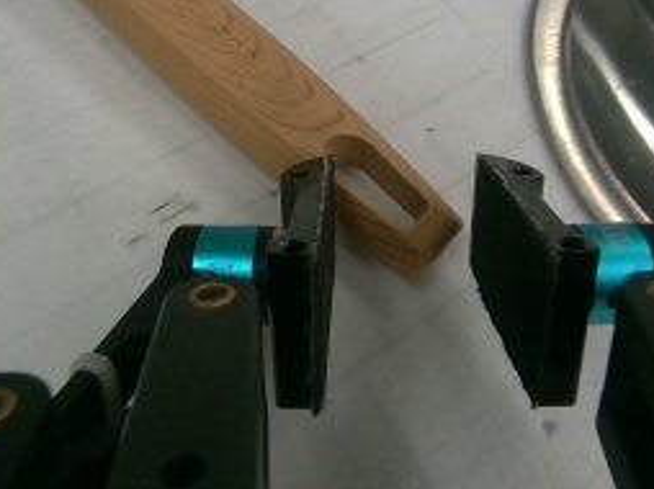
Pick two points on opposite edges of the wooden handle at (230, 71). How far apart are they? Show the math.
True span ≈ 2.2 cm
Edges: (197, 109), (266, 32)
Span in pixels = √((266 - 197)² + (109 - 32)²) = 103 px
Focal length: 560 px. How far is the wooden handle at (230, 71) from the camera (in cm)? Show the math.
Depth = focal length × true span / span in pixels = 560 × 2.2 / 103 = 12.0 cm
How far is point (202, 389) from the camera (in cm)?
5.0
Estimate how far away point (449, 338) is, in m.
0.107
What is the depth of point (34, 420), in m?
0.048
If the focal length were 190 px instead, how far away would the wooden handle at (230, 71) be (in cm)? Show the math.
Depth = focal length × true span / span in pixels = 190 × 2.2 / 103 = 4.1 cm
